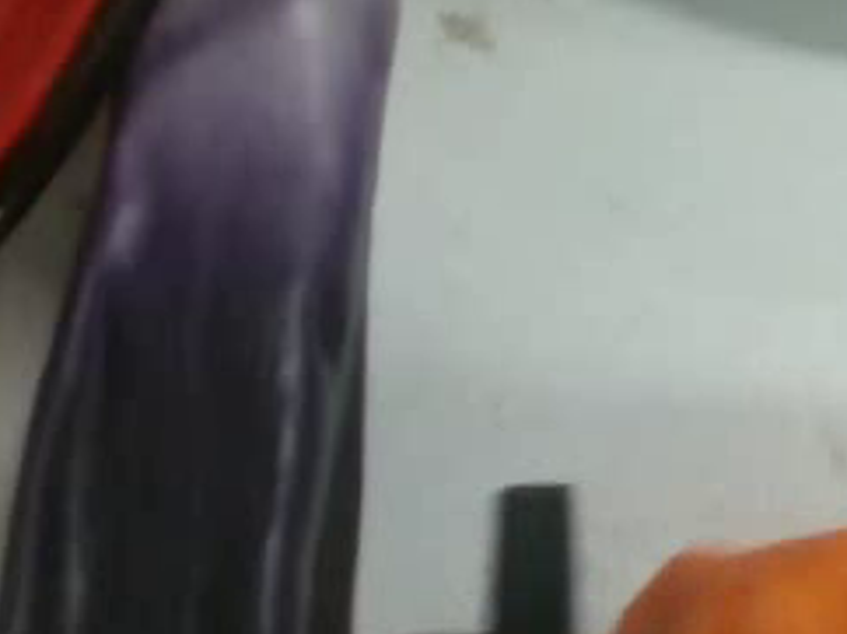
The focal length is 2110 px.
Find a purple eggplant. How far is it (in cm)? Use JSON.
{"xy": [187, 516], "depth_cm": 20.5}
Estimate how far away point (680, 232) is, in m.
0.244
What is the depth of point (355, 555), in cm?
22.6
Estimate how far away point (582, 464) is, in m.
0.236
